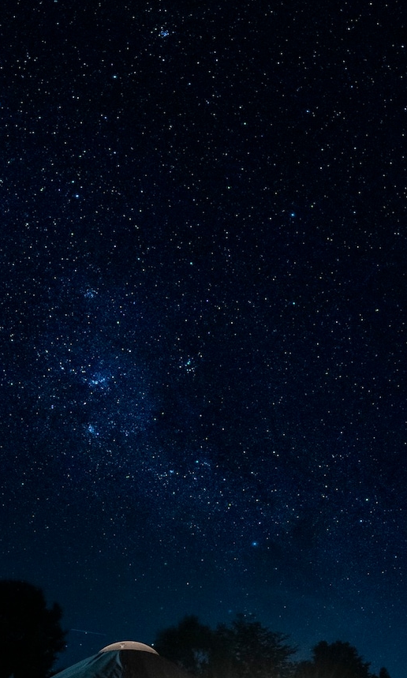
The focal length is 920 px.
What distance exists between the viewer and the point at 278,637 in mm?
43063

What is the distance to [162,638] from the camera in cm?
4421

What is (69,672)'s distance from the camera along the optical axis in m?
16.3

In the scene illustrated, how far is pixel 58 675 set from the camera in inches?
664
